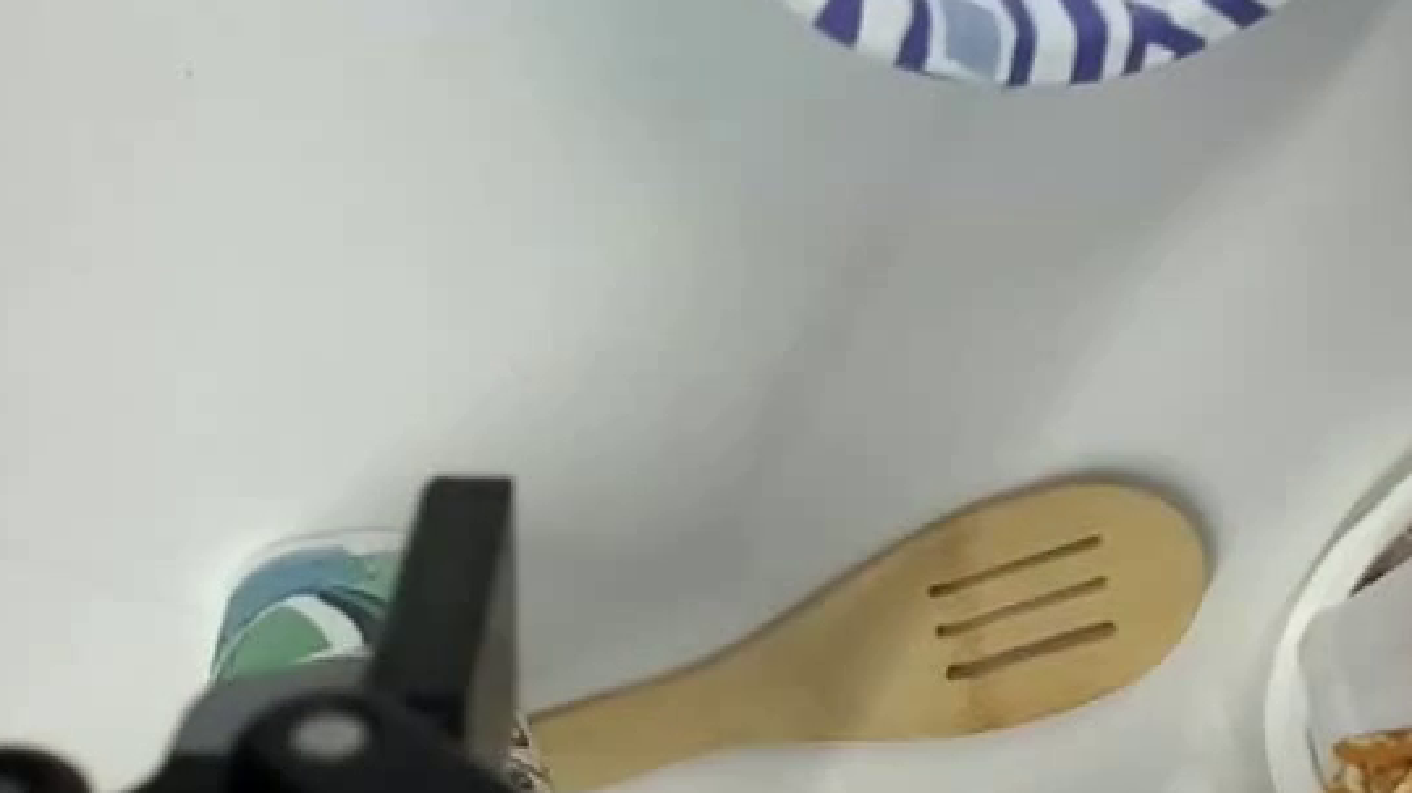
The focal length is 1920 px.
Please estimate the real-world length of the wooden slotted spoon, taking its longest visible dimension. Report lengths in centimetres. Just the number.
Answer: 15.8
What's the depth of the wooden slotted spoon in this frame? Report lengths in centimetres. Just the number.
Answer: 43.8
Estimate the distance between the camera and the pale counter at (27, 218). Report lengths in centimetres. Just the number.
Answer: 35.2
